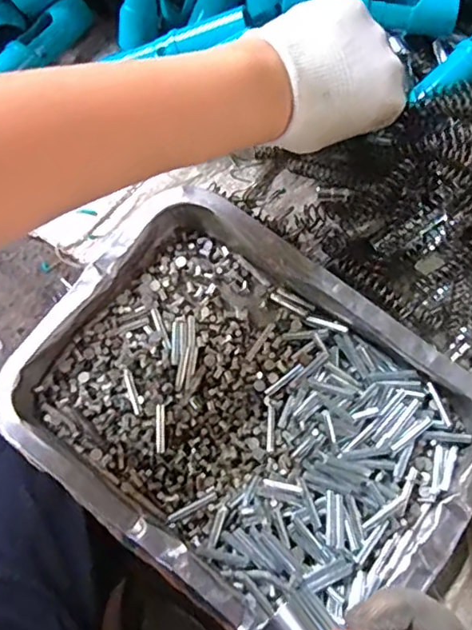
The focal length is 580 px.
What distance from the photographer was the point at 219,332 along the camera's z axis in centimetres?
36.5

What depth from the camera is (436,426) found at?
1.087 feet

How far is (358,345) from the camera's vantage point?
343mm

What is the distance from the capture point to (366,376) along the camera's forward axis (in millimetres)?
341

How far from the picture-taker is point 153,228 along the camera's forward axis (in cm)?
36.7

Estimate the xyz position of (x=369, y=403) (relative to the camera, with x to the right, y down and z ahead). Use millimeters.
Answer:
(79, 52, 339)

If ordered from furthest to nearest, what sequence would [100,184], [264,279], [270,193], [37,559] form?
[37,559], [270,193], [264,279], [100,184]

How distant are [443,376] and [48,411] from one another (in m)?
0.23

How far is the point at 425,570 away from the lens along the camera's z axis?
30.3 cm

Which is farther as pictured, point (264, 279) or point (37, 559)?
point (37, 559)

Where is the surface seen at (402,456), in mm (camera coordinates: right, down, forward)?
(95, 81, 329)

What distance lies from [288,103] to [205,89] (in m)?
0.05

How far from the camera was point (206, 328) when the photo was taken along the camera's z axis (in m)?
0.37

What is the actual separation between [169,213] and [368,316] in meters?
0.14

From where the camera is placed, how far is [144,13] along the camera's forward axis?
1.426 ft

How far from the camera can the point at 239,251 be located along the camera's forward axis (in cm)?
37.6

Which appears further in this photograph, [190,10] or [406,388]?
[190,10]

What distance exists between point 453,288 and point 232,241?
145 mm

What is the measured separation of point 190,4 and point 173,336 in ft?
0.85

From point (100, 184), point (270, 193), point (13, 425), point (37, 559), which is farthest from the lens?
point (37, 559)

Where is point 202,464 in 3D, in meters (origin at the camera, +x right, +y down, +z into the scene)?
(-0.019, 0.086, 0.341)

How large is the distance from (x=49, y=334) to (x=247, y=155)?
18.6cm

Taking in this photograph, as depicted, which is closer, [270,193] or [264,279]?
[264,279]
